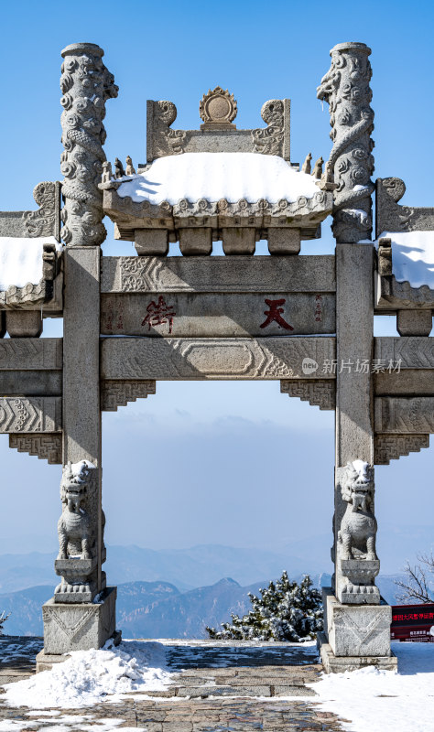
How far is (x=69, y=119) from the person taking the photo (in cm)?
922

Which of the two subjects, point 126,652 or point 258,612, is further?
point 258,612

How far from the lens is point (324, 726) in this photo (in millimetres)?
6922

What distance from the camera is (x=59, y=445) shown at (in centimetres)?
905

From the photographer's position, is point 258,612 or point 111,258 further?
point 258,612

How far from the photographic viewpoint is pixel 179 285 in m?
8.92

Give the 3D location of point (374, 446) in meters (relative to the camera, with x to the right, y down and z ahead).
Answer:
(1.64, 0.84, 8.96)

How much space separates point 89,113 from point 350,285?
3.32 meters

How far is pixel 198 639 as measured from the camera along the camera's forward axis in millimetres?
10672

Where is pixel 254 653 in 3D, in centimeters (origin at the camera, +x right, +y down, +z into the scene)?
(43, 326, 979)

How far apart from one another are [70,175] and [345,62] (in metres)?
3.15

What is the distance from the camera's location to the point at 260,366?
8844mm

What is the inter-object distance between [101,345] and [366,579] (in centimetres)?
358

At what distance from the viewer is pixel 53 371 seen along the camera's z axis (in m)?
9.05

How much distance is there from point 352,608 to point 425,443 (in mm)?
1841

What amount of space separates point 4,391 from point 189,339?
6.59 feet

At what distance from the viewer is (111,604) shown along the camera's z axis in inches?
364

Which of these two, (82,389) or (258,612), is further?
(258,612)

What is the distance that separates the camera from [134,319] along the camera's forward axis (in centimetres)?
898

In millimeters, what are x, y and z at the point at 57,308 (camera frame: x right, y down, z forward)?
(-1648, -590, 8914)

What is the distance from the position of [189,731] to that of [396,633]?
16.1ft
